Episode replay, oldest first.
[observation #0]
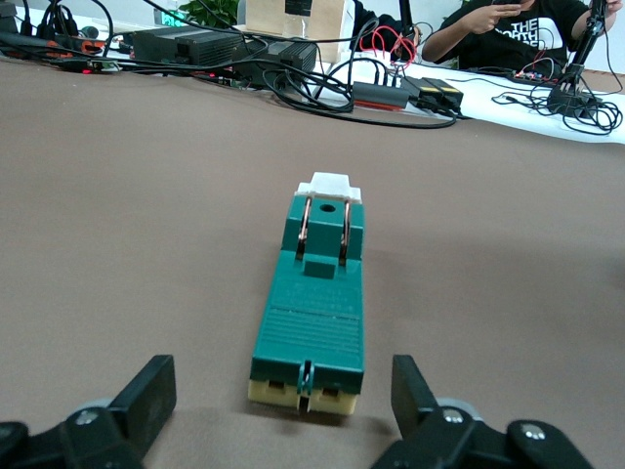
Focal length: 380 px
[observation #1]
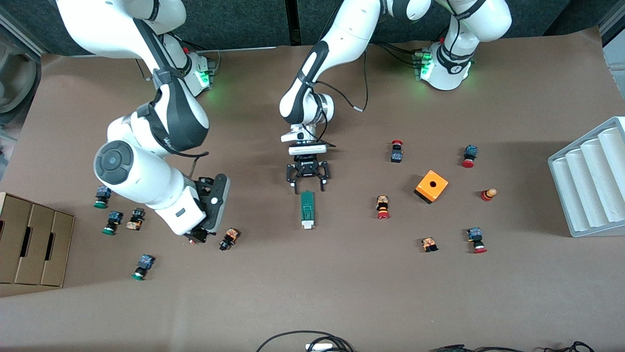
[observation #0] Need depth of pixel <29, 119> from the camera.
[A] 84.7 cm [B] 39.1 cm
[B] 39.1 cm
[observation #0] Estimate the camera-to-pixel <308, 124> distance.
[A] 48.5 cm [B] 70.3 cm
[A] 48.5 cm
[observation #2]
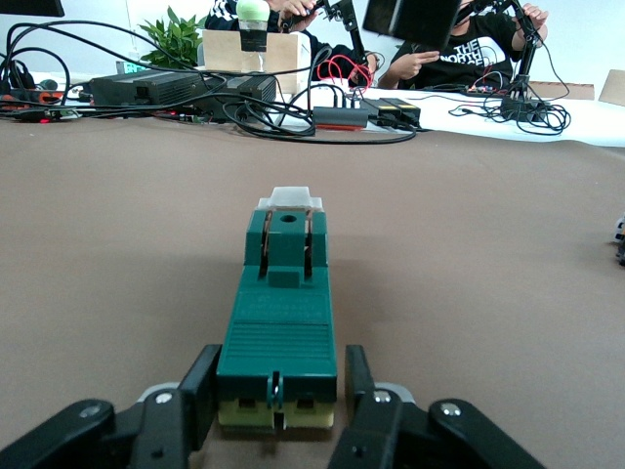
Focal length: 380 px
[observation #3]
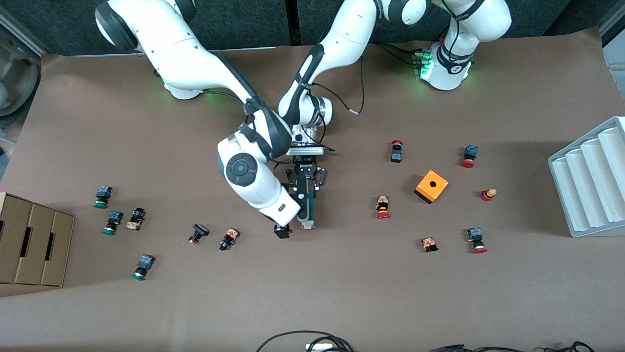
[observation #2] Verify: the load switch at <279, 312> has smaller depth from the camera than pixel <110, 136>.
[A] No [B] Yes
[B] Yes
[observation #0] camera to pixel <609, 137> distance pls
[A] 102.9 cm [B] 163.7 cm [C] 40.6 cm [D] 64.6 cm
[D] 64.6 cm
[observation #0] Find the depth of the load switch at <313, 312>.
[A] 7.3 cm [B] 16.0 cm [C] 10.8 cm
[B] 16.0 cm
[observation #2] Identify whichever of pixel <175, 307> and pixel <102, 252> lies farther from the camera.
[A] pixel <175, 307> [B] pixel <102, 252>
[B] pixel <102, 252>
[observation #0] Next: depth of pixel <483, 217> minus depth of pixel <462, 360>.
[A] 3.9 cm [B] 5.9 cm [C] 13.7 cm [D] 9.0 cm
[C] 13.7 cm
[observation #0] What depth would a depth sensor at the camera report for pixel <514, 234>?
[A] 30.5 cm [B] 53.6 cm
[A] 30.5 cm
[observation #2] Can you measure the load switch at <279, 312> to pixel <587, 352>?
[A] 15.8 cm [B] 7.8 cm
[A] 15.8 cm
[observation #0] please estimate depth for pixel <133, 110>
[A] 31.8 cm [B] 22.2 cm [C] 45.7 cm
[C] 45.7 cm
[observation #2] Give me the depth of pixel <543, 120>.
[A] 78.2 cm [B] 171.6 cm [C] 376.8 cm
[A] 78.2 cm
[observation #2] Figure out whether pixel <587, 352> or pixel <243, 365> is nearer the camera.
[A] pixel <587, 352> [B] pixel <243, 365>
[B] pixel <243, 365>
